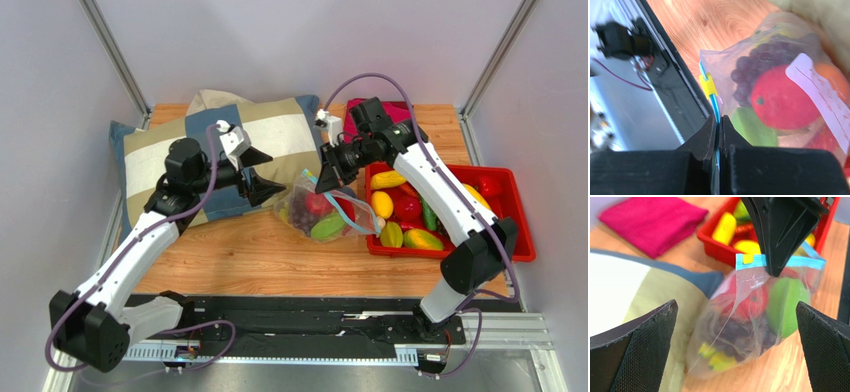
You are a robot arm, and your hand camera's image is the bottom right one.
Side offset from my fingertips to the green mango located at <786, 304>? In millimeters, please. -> right by 62
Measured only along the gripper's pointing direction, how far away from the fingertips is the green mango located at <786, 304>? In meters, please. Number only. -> 0.062
